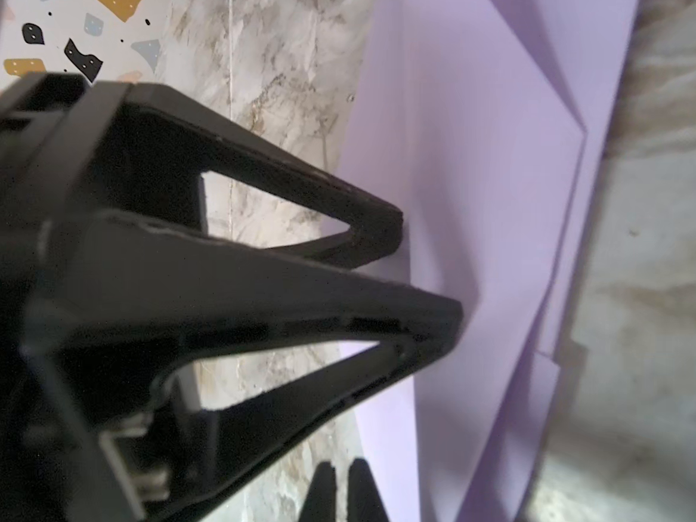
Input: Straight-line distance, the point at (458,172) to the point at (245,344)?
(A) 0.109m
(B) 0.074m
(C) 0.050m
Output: B
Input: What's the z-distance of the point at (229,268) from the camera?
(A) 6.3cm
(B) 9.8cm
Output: A
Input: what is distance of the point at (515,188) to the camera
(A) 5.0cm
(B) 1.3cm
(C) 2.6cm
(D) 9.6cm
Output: D
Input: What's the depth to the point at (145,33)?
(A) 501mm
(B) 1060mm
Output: A
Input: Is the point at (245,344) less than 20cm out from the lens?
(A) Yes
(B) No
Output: A
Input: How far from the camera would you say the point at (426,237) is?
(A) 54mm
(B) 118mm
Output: B
